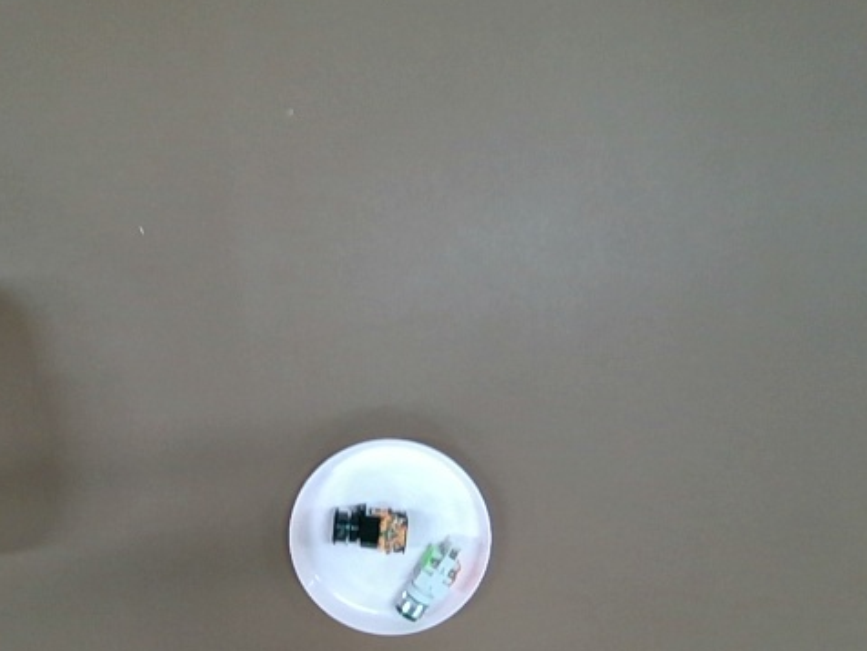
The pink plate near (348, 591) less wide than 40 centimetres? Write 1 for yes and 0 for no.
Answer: 1
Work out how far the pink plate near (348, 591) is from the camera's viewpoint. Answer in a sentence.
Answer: The distance between the lens and the pink plate near (348, 591) is 66.7 centimetres.
